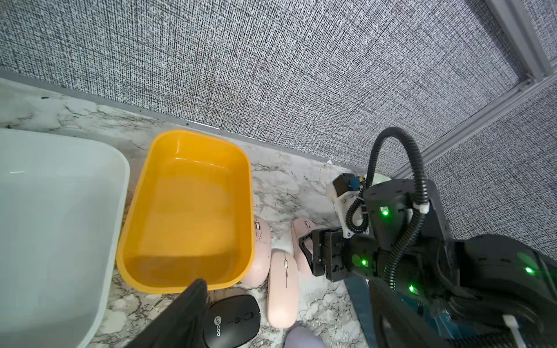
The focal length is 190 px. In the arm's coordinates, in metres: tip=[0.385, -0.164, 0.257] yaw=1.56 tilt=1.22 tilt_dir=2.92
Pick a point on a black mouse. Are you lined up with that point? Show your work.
Black mouse: at (233, 319)
Going straight down, the gripper lands at: (194, 327)
Error right in the picture ≈ 0.042 m
Error up in the picture ≈ 0.007 m
Picture right, in the arm's axes = (cos(yaw), sin(yaw)) = (cos(1.56), sin(1.56)) = (0.011, 1.000)
Picture up, in the arm's axes = (-sin(yaw), cos(yaw)) = (-1.000, 0.011)
Move = error right × picture right + error up × picture up = 0.042 × (0.011, 1.000) + 0.007 × (-1.000, 0.011) = (-0.007, 0.042) m
Target = tip + move = (0.385, -0.164) + (-0.007, 0.042) = (0.378, -0.122) m
Length of the move = √((-0.007)² + 0.042²) = 0.043 m
Lined up (within 0.02 m)? 0.043 ≥ 0.02, so no
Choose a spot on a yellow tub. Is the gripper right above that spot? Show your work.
Yellow tub: at (186, 238)
Going straight down, the gripper lands at: (194, 327)
Error right in the picture ≈ -0.042 m
Error up in the picture ≈ 0.106 m
Picture right, in the arm's axes = (cos(yaw), sin(yaw)) = (cos(1.56), sin(1.56)) = (0.011, 1.000)
Picture up, in the arm's axes = (-sin(yaw), cos(yaw)) = (-1.000, 0.011)
Move = error right × picture right + error up × picture up = -0.042 × (0.011, 1.000) + 0.106 × (-1.000, 0.011) = (-0.106, -0.041) m
Target = tip + move = (0.385, -0.164) + (-0.106, -0.041) = (0.279, -0.205) m
Length of the move = √((-0.106)² + (-0.041)²) = 0.114 m
Lined up (within 0.02 m)? 0.114 ≥ 0.02, so no
